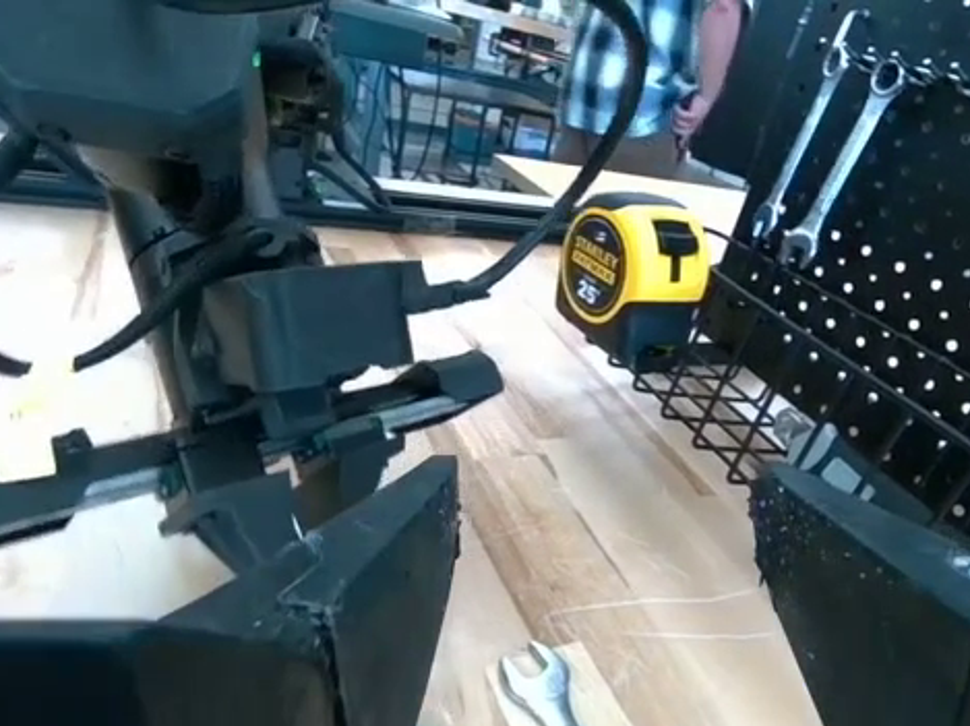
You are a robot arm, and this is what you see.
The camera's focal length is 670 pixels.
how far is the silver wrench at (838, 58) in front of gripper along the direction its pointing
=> 35.8 cm
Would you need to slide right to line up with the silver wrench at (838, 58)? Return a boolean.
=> true
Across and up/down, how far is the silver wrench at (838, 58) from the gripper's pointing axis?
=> 17.0 cm to the right, 9.5 cm up
